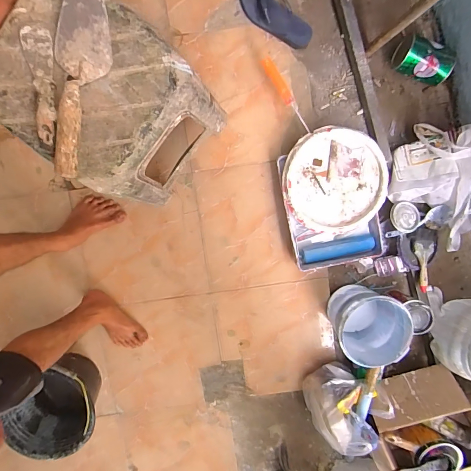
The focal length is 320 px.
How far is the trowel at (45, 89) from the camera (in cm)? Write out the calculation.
Edges: (31, 24), (53, 146)
Real size: about 19.2 cm
Size in the image = sqrt((53 - 31)^2 + (146 - 24)^2) = 124 px
Distance = focal length * real size / size in the image = 320 * 19.2 / 124 = 49.5 cm
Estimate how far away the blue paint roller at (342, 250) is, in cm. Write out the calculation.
Edges: (300, 256), (375, 241)
Real size: about 24.5 cm
Size in the image = sqrt((375 - 300)^2 + (256 - 241)^2) = 76 px
Distance = focal length * real size / size in the image = 320 * 24.5 / 76 = 103.2 cm
